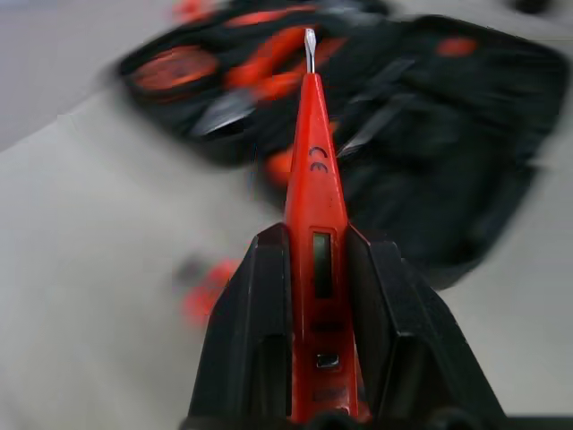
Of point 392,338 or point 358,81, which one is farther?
point 358,81

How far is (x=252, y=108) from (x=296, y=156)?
0.485 feet

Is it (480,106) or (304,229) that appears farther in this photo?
(480,106)

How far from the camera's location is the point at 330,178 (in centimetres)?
9.8

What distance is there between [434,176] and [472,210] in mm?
29

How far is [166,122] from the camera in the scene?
0.804ft

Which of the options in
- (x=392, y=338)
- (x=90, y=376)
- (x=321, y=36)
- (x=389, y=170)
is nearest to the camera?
(x=392, y=338)

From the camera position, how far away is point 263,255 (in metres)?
0.078

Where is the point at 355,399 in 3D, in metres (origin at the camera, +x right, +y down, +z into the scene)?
(0.016, 0.042, 0.081)

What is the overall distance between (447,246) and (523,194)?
0.193 feet

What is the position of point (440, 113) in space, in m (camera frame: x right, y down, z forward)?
(0.105, -0.069, 0.240)

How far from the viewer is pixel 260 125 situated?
0.751 feet

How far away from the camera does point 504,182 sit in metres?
0.210

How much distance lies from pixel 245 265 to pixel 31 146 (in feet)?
0.819

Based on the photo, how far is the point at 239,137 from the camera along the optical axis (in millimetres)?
223

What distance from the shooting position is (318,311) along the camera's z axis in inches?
3.23

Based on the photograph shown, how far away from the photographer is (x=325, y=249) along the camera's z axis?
0.087 meters

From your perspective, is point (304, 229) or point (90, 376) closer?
point (304, 229)

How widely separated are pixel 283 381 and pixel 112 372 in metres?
0.131

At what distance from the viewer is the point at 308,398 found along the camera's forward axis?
80 mm

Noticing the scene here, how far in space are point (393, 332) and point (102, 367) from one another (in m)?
0.151

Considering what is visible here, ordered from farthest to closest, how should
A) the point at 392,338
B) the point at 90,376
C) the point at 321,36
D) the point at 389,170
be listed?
the point at 321,36 → the point at 389,170 → the point at 90,376 → the point at 392,338

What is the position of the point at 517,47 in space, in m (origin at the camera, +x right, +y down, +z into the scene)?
(0.187, -0.136, 0.285)
